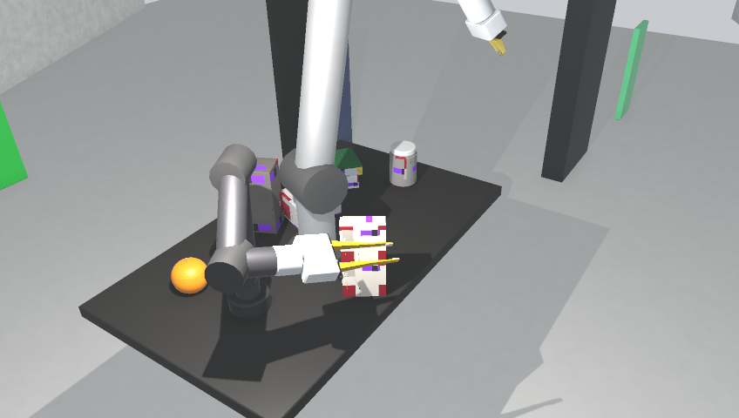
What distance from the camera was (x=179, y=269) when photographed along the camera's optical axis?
1.231 m

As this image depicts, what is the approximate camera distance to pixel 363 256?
3.914ft

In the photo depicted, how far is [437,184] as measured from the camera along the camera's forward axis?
63.95 inches

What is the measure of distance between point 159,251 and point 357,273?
5.345ft

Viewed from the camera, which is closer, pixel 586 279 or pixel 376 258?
pixel 376 258

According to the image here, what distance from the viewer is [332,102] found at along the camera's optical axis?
115.0 cm

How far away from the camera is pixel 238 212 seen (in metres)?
1.002

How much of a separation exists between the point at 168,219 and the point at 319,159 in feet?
5.909

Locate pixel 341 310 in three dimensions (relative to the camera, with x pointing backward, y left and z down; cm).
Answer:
(-121.5, 5.6, 20.2)

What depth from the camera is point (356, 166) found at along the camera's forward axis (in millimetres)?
1654

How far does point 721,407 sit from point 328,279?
1.490m

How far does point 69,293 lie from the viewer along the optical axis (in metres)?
2.367

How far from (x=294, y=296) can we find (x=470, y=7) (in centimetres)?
70.3

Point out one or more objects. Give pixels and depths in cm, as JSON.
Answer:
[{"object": "jar", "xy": [403, 164], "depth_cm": 156.9}, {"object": "box", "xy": [369, 275], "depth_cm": 121.9}]

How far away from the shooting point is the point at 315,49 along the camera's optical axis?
1.100 m

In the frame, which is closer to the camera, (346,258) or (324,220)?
(346,258)

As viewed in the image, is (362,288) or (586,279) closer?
(362,288)

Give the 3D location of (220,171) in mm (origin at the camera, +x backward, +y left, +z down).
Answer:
(-1027, 250, -64)
